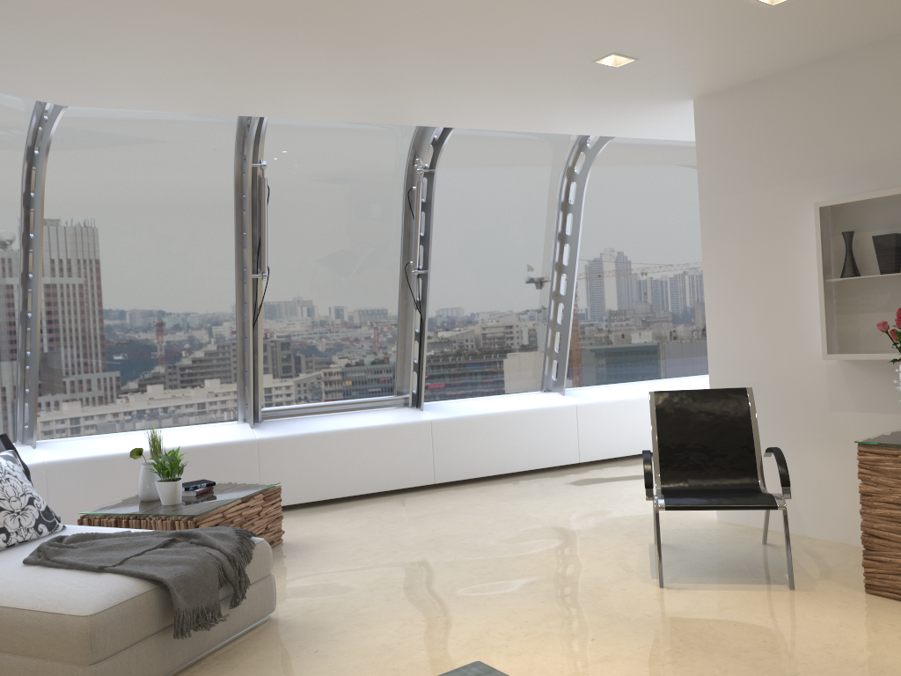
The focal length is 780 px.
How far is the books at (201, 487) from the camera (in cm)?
528.8
